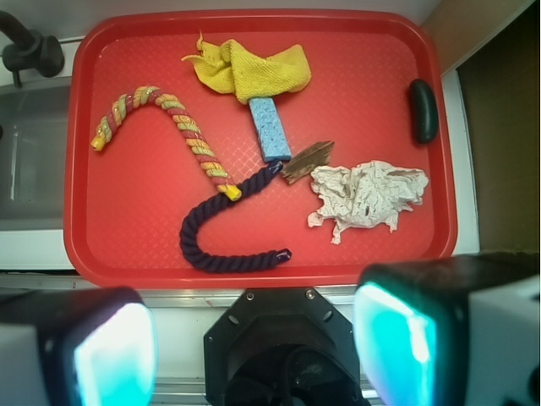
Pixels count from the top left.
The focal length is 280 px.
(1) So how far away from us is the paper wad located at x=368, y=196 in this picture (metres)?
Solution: 0.261 metres.
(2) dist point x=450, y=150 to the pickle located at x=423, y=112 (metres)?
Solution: 0.051 metres.
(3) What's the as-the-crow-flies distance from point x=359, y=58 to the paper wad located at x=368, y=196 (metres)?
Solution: 0.168 metres.
